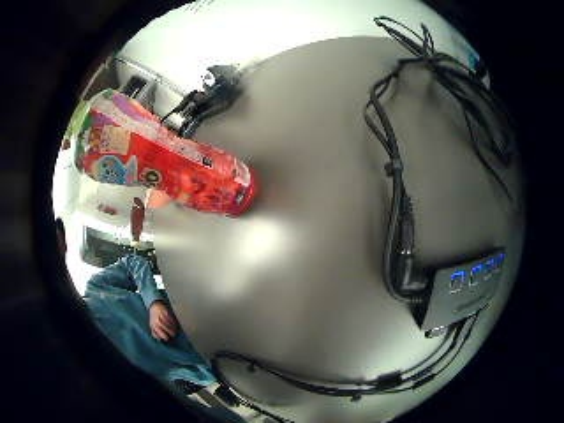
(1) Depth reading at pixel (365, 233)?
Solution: approx. 7.8 centimeters
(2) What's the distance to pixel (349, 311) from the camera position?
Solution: approx. 7.0 centimeters
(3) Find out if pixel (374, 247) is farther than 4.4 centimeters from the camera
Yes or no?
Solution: yes
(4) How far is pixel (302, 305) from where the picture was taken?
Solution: approx. 8.6 centimeters
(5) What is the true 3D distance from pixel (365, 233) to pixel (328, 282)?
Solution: approx. 4.2 centimeters
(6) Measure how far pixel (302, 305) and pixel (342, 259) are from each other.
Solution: approx. 4.9 centimeters
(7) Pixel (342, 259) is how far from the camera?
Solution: approx. 8.2 centimeters
